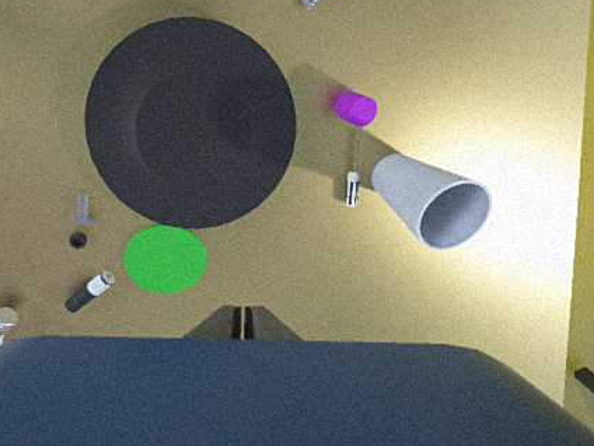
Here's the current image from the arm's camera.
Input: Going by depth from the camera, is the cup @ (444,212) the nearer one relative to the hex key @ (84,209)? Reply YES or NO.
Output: NO
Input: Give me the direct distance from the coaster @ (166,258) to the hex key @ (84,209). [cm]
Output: approximately 10.7 cm
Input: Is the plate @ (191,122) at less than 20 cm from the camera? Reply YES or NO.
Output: NO
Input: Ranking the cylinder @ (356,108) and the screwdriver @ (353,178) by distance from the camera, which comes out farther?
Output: the screwdriver
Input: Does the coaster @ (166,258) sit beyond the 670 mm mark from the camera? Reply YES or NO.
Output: NO
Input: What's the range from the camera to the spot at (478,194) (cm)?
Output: approximately 36.9 cm
